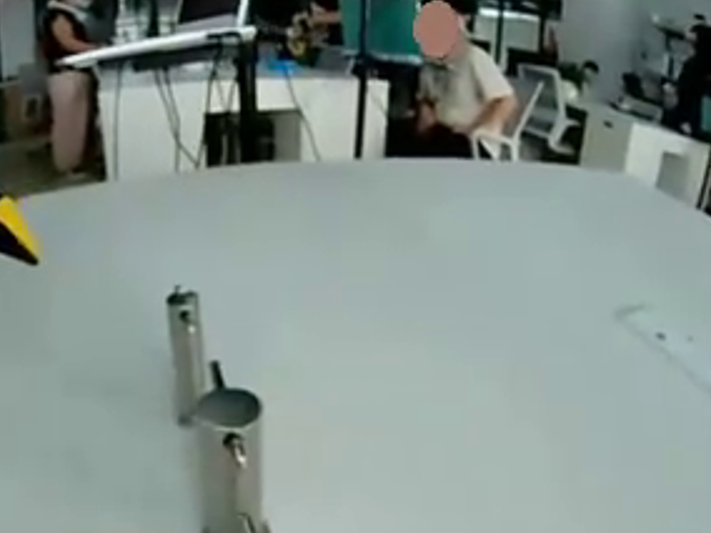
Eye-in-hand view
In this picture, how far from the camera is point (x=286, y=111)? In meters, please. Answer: 2.128 meters
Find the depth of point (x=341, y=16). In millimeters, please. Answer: 1900 millimeters
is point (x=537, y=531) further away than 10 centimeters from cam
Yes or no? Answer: yes
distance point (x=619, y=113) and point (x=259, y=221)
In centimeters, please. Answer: 349.6 centimeters
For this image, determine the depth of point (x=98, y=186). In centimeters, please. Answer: 56.6 centimeters
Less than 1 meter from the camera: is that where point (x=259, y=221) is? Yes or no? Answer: yes
